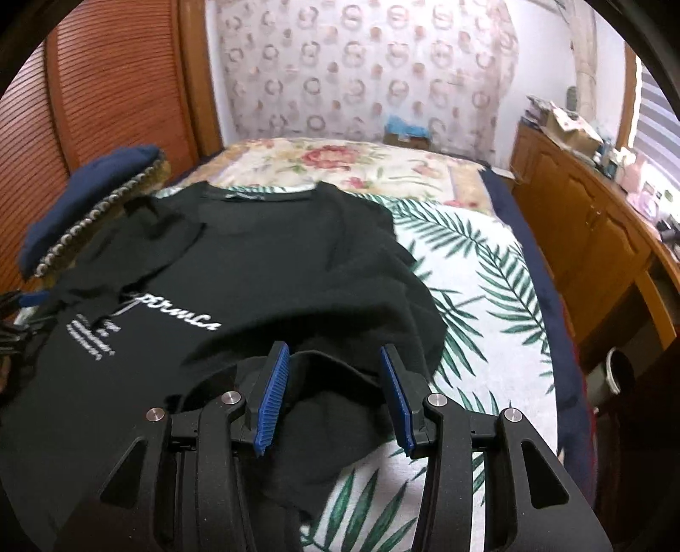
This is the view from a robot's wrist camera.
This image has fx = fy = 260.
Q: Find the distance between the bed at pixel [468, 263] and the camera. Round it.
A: 8 inches
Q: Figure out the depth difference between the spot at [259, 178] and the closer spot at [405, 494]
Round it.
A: 34 inches
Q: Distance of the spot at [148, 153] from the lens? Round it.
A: 12 inches
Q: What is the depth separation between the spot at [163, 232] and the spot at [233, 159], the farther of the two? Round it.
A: 33 inches
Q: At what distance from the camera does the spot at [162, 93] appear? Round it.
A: 31 inches
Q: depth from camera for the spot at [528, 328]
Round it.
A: 6 inches
